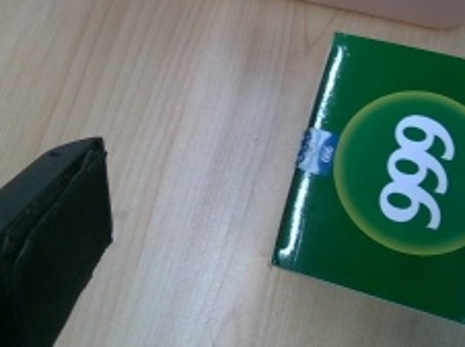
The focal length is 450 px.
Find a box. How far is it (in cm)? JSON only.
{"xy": [412, 107], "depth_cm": 14.9}
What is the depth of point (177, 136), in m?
0.237
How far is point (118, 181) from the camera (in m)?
0.234
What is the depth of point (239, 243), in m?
0.219
